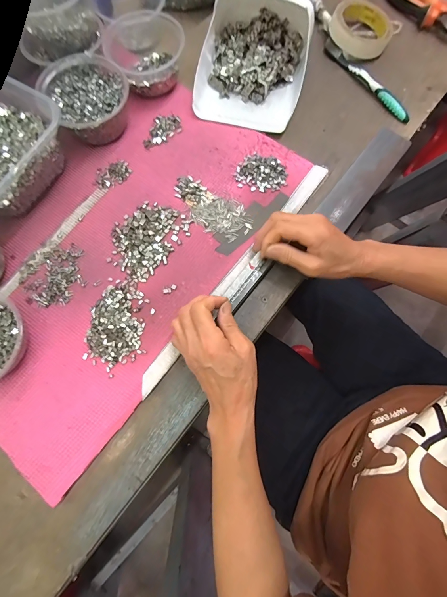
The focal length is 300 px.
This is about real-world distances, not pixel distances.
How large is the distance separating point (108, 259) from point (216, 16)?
0.401m

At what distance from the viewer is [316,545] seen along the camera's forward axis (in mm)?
383

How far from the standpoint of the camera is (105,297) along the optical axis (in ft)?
1.233

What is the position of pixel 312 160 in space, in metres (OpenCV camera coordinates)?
(0.131, -0.203, 0.442)

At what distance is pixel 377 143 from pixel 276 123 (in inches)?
5.90

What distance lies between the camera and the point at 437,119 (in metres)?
1.276

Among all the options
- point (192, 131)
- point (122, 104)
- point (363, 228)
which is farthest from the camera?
point (363, 228)

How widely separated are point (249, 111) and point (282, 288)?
0.278 m

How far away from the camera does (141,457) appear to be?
13.39 inches

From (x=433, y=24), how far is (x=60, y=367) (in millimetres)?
774

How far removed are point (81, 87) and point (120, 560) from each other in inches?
40.22

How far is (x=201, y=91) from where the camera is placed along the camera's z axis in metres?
0.445

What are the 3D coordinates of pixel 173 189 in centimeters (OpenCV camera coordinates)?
(-7.0, -15.2, 41.9)

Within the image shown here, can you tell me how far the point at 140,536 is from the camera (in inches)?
30.58

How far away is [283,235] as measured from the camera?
0.338 metres

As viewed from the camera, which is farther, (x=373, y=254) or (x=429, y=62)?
(x=429, y=62)

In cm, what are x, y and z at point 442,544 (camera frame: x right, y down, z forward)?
(15.0, 16.7, 20.4)

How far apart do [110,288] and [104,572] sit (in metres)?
0.791

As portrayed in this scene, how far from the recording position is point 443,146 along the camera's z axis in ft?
3.720

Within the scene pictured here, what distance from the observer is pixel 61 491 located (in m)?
0.318

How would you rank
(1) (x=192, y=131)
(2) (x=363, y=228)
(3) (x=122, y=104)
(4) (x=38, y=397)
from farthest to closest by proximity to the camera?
1. (2) (x=363, y=228)
2. (1) (x=192, y=131)
3. (3) (x=122, y=104)
4. (4) (x=38, y=397)

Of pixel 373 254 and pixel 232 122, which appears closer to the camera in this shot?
pixel 373 254

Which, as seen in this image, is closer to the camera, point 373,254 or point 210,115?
point 373,254
